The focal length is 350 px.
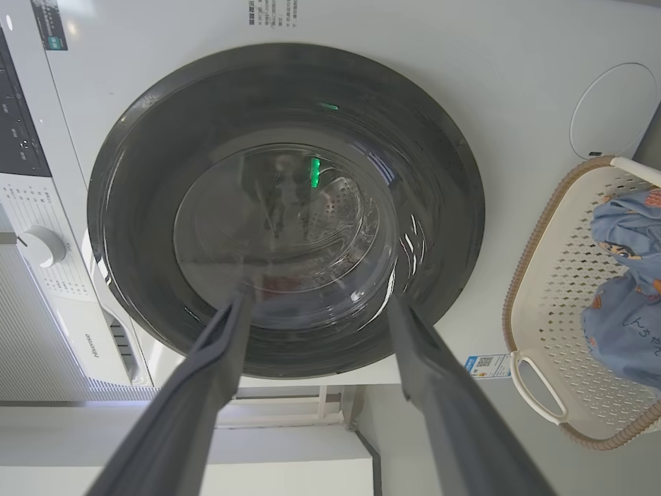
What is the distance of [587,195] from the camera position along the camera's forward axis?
0.410 metres

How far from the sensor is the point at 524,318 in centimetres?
49.9

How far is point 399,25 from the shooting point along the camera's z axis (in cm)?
31.7

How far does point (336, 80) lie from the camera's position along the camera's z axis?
0.298 m

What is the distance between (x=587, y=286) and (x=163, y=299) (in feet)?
1.856

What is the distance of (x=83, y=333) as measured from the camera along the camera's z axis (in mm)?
495

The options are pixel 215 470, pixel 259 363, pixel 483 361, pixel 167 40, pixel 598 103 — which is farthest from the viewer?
pixel 215 470

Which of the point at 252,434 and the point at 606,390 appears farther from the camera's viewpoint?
the point at 252,434

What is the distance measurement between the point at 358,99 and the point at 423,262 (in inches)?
8.93

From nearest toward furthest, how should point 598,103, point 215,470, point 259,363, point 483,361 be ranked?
point 598,103 < point 259,363 < point 483,361 < point 215,470

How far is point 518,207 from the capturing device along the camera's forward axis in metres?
0.451

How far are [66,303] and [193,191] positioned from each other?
271mm

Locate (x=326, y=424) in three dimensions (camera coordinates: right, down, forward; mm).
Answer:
(-22, 901, 1759)

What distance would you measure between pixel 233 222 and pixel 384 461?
1.417 metres

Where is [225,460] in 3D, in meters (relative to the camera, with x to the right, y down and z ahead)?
(-0.430, 0.867, 1.371)

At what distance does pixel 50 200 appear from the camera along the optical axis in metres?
0.375

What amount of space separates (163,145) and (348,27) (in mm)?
203

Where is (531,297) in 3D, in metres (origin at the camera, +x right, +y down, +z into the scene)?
(0.277, 0.069, 0.496)

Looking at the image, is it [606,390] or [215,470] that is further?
[215,470]

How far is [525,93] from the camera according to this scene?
1.210ft

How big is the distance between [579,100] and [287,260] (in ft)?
1.290

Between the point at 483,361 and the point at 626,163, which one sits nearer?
the point at 626,163

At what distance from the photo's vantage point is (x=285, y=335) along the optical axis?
0.525m
